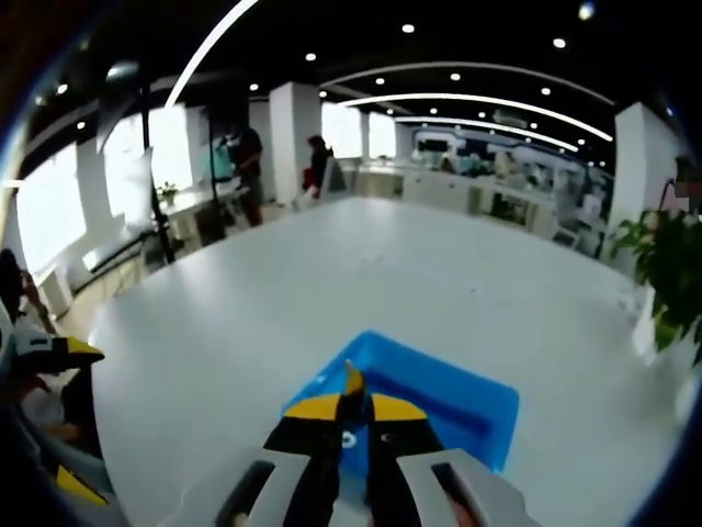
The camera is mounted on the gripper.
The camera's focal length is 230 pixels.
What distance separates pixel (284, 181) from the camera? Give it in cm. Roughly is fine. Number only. 351
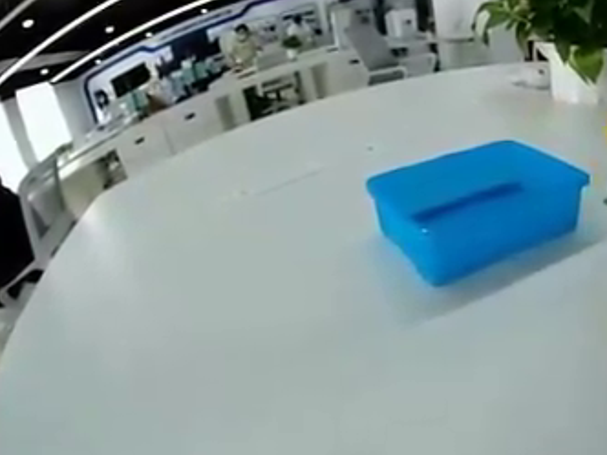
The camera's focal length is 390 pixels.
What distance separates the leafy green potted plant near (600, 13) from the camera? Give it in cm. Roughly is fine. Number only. 43
